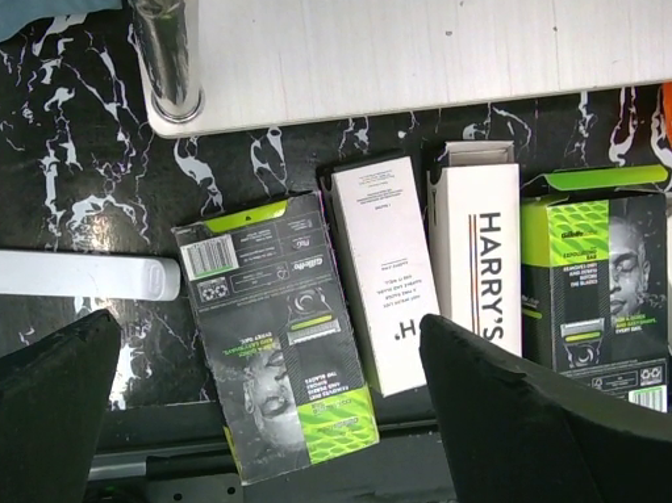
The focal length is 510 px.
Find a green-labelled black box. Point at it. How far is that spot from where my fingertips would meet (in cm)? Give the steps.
Where the fingertips would meet: at (272, 324), depth ≈ 14.9 cm
Green-labelled black box: at (591, 221), depth ≈ 36.1 cm
Forward = object depth - fingertip depth = 36.1 - 14.9 = 21.2 cm
Right of the fingertips ≈ 22.3 cm
Down from the fingertips ≈ -4.6 cm
Distance = √(forward² + right² + down²) = √(21.2² + 22.3² + (-4.6)²) = 31.1 cm
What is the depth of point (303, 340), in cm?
34.0
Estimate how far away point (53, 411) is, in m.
0.10
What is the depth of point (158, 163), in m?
0.37
